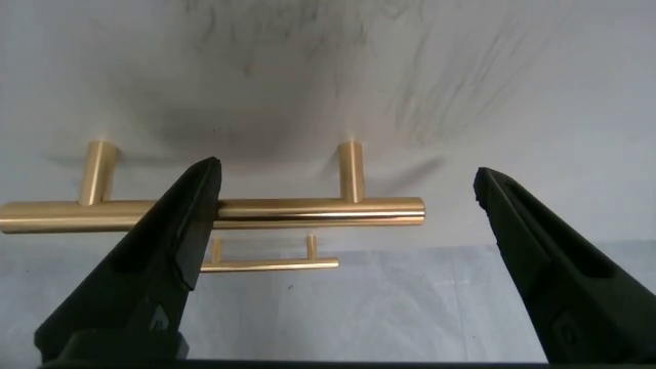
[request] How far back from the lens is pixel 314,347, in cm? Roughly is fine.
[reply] It's about 45 cm away.
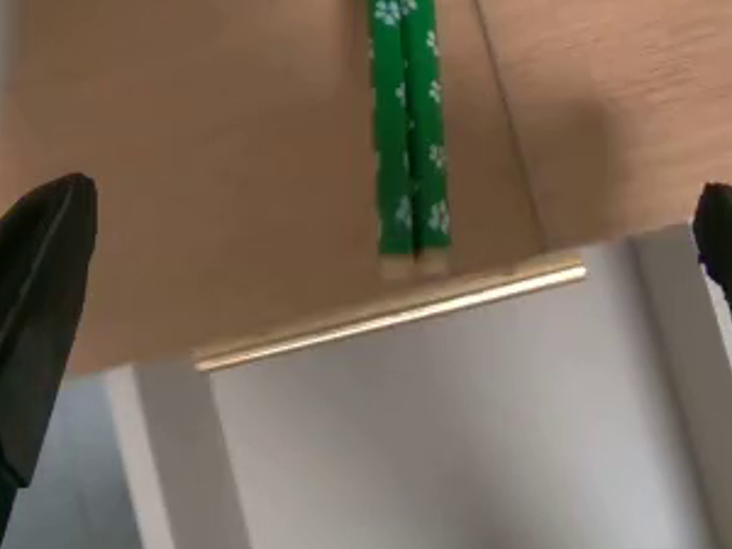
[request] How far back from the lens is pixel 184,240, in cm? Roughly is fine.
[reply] It's about 18 cm away.
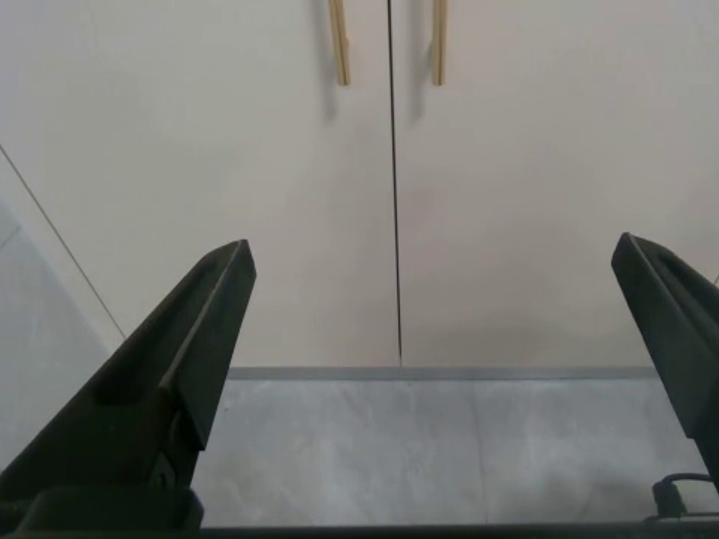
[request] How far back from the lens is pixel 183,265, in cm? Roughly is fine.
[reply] It's about 57 cm away.
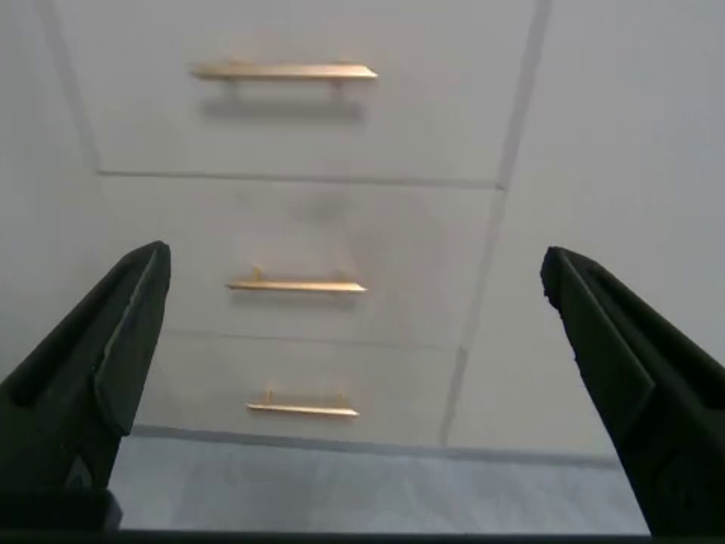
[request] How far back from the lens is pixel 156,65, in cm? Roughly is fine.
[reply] It's about 41 cm away.
